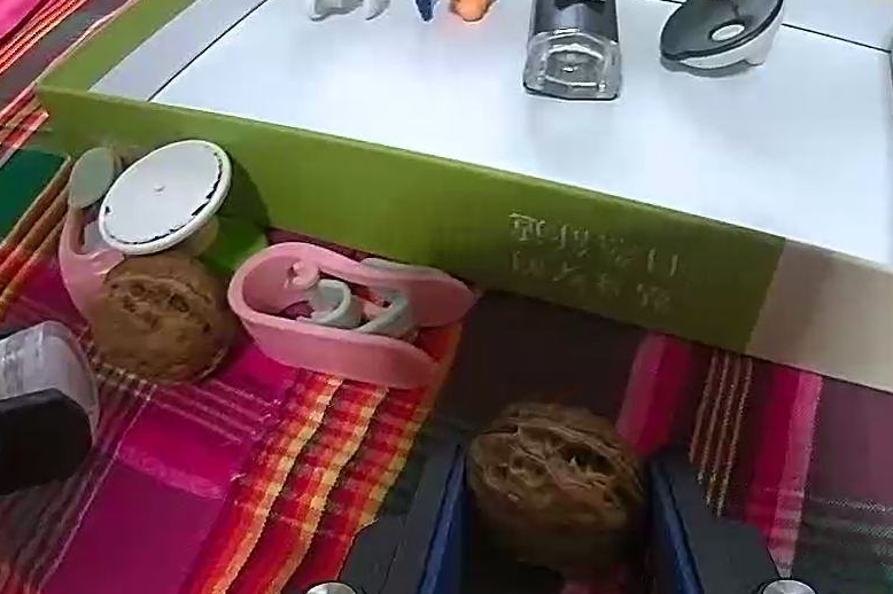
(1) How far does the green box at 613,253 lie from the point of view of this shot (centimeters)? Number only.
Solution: 13.3
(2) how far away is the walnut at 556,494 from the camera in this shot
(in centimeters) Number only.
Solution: 10.5
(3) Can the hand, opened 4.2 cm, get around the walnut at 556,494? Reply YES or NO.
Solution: YES.
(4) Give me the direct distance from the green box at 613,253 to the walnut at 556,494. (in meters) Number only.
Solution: 0.048
